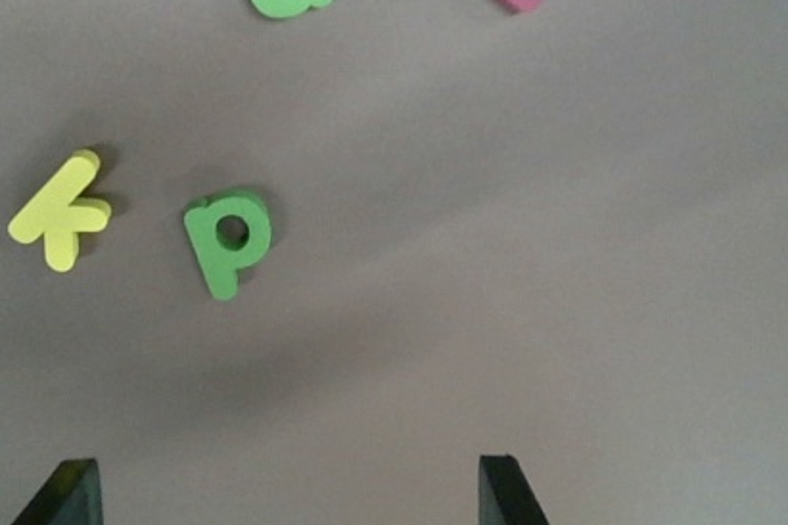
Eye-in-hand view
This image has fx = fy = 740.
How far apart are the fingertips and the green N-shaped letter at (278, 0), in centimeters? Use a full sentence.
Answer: Measured at the fingertips, my distance to the green N-shaped letter at (278, 0) is 12.3 cm.
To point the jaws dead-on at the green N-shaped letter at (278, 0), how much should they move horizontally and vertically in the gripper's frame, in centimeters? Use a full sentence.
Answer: The in-plane displacement from the gripper axis to the green N-shaped letter at (278, 0) amounts to 0.5 cm left and 11.0 cm up.
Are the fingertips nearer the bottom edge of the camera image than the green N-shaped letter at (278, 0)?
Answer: Yes.
